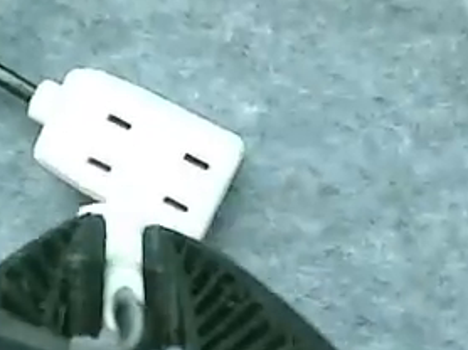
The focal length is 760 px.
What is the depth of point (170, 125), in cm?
18.7
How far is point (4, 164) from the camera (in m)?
0.220
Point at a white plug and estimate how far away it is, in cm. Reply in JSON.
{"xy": [154, 164], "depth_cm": 18.8}
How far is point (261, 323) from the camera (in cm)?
10.3
